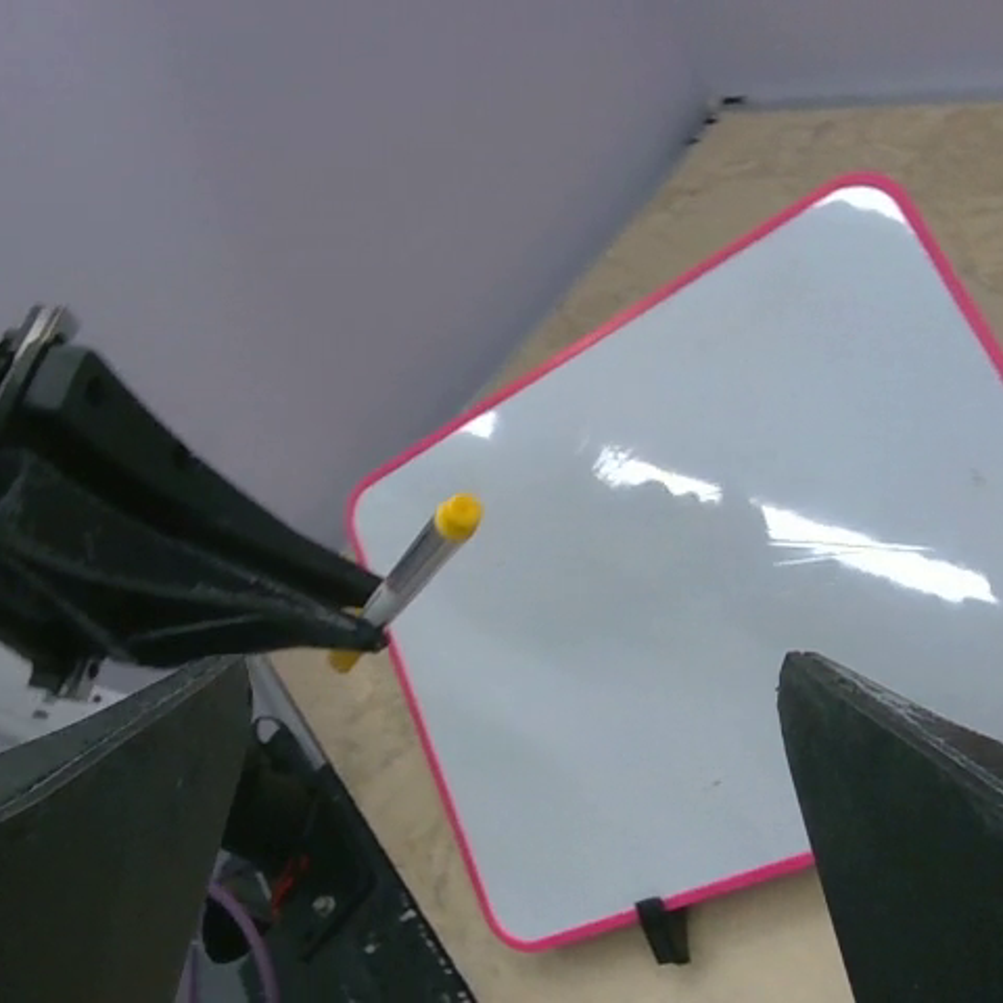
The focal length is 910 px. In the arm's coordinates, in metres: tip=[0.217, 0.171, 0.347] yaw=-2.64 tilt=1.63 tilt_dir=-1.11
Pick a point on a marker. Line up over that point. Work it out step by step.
Marker: pixel (421, 554)
Going straight down, the gripper lands: below the picture
Error right in the picture ≈ -0.054 m
Error up in the picture ≈ 0.083 m
Picture right, in the arm's axes = (cos(yaw), sin(yaw)) = (cos(-2.64), sin(-2.64)) = (-0.877, -0.481)
Picture up, in the arm's axes = (-sin(yaw), cos(yaw)) = (0.481, -0.877)
Move = error right × picture right + error up × picture up = -0.054 × (-0.877, -0.481) + 0.083 × (0.481, -0.877) = (0.087, -0.047) m
Goal = tip + move = (0.217, 0.171) + (0.087, -0.047) = (0.304, 0.124) m
Distance to move = √(0.087² + (-0.047)²) = 0.099 m
Lined up already (within 0.02 m)? 0.099 ≥ 0.02, so no
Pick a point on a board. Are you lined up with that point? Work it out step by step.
Board: pixel (790, 627)
Going straight down, the gripper lands: below the picture
Error right in the picture ≈ -0.019 m
Error up in the picture ≈ 0.182 m
Picture right, in the arm's axes = (cos(yaw), sin(yaw)) = (cos(-2.64), sin(-2.64)) = (-0.877, -0.481)
Picture up, in the arm's axes = (-sin(yaw), cos(yaw)) = (0.481, -0.877)
Move = error right × picture right + error up × picture up = -0.019 × (-0.877, -0.481) + 0.182 × (0.481, -0.877) = (0.104, -0.150) m
Goal = tip + move = (0.217, 0.171) + (0.104, -0.150) = (0.321, 0.021) m
Distance to move = √(0.104² + (-0.150)²) = 0.183 m
Lined up (within 0.02 m)? 0.183 ≥ 0.02, so no
